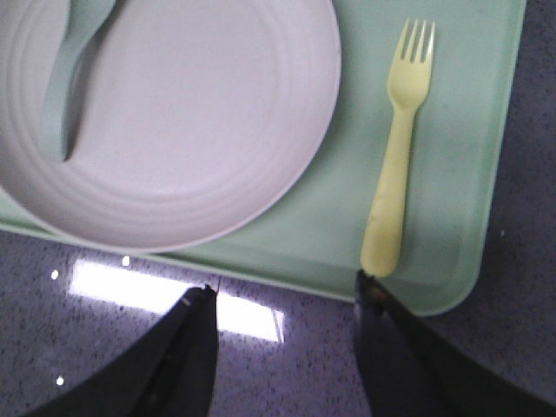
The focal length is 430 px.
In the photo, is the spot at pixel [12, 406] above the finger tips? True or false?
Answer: false
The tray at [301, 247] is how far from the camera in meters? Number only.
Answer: 0.262
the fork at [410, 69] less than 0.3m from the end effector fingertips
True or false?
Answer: true
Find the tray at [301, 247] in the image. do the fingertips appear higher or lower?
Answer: lower
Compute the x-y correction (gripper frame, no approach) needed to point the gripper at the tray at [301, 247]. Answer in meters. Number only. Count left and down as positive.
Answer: (-0.012, 0.049)
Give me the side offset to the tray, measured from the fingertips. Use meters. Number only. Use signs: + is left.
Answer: -0.012
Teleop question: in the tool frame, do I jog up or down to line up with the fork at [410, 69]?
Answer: up
